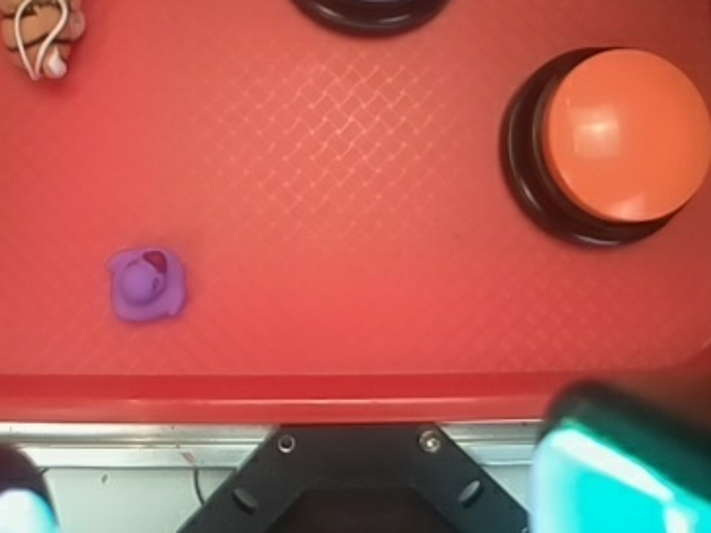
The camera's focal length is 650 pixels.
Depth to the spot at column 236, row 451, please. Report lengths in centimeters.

It's about 27.9 cm away.

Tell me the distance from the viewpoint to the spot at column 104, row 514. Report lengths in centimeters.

It's roughly 27.4 cm from the lens.

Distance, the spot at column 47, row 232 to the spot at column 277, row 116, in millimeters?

The distance is about 114 mm.

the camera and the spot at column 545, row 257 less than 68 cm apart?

Yep.

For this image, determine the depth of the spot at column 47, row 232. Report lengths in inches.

It's roughly 10.8 in from the lens.

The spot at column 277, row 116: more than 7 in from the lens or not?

Yep.

